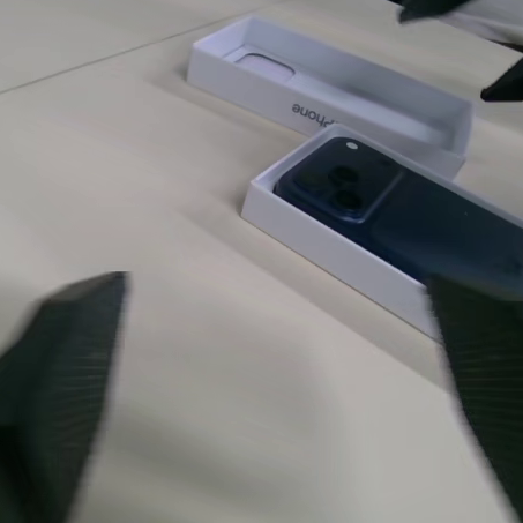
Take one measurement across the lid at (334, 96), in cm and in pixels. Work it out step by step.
True span: about 18.1 cm
Edges: (198, 41), (465, 149)
Span in pixels = sqrt((465 - 198)^2 + (149 - 41)^2) = 288 px
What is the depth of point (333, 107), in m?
0.27
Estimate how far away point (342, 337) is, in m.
0.17
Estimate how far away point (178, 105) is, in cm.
26.9
